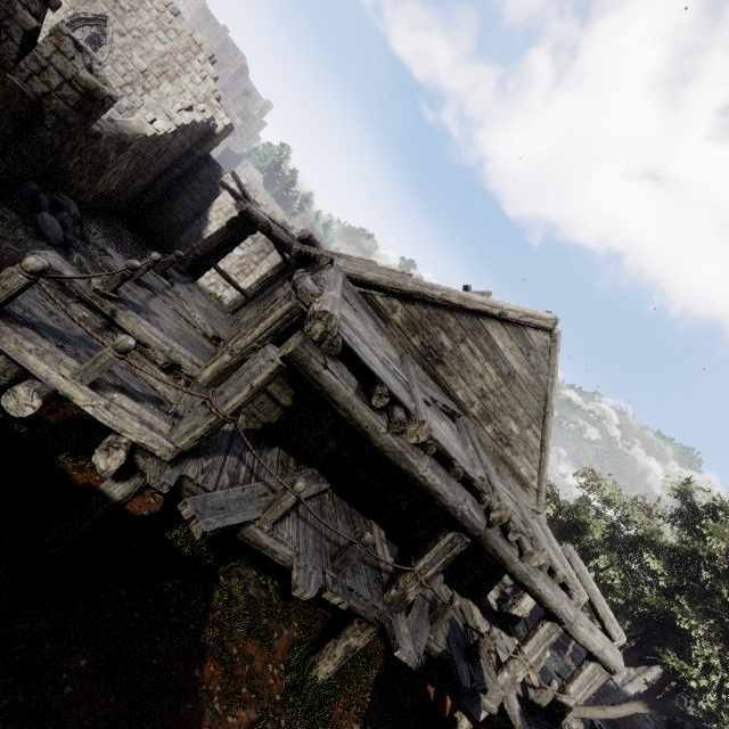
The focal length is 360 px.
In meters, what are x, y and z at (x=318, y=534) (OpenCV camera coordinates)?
(-0.76, 2.82, 6.04)

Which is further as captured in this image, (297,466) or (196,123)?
(196,123)

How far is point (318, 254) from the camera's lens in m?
6.91

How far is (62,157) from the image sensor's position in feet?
38.7

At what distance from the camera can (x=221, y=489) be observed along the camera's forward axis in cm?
493

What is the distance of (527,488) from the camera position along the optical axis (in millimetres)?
9664

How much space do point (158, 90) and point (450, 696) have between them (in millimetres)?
26895

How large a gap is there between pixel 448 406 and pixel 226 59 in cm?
8654

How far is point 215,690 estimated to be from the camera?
5.17 m

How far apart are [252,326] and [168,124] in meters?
15.0

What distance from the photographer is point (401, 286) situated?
720 centimetres

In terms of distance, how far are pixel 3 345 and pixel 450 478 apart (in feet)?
19.5

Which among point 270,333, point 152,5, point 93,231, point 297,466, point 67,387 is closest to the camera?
point 67,387

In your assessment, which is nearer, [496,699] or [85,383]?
[85,383]

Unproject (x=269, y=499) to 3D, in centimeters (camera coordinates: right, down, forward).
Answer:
(-144, 204, 550)

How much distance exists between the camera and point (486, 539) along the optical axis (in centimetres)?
656

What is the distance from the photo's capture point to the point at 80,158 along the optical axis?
1258 cm

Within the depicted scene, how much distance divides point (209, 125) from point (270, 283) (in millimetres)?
11167

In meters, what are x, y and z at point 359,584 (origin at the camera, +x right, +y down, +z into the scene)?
(-0.08, 3.62, 5.99)

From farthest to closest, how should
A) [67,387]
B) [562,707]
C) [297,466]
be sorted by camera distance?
[562,707]
[297,466]
[67,387]

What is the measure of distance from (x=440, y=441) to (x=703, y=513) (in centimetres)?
1487

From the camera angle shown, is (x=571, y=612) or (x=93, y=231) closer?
(x=571, y=612)

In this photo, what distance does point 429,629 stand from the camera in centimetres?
674
